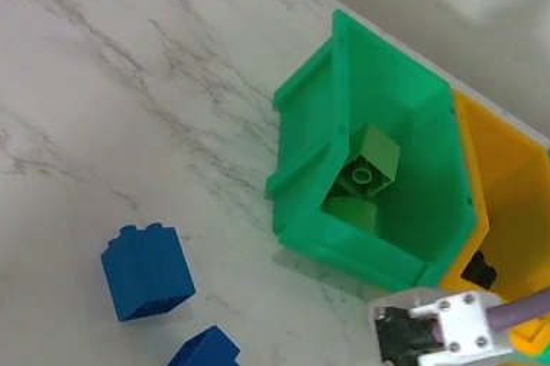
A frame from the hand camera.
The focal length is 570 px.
- Would shoving the green container near (359,84) leftward bring it closer to the middle of the picture?
- yes
- In normalised coordinates running from -1 at the left edge to +1 at the right edge, is the yellow container near (530,243)'s horizontal coordinate negative or positive?
- positive
